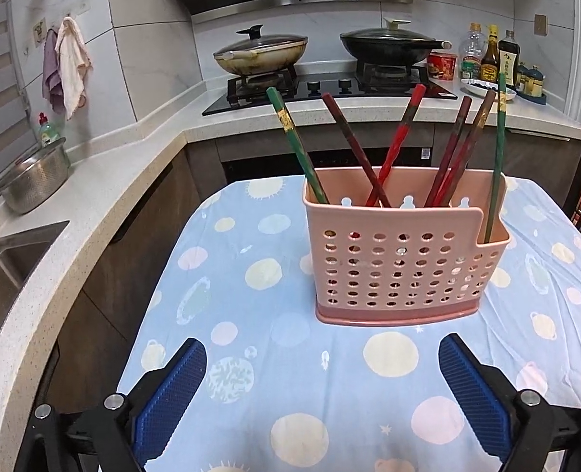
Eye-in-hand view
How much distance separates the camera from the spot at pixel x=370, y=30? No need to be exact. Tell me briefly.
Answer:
About 31 inches from the camera.
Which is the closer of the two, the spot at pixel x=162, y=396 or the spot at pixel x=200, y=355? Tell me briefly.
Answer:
The spot at pixel x=162, y=396 is closer to the camera.
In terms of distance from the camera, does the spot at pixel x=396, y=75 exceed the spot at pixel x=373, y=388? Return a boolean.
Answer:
true
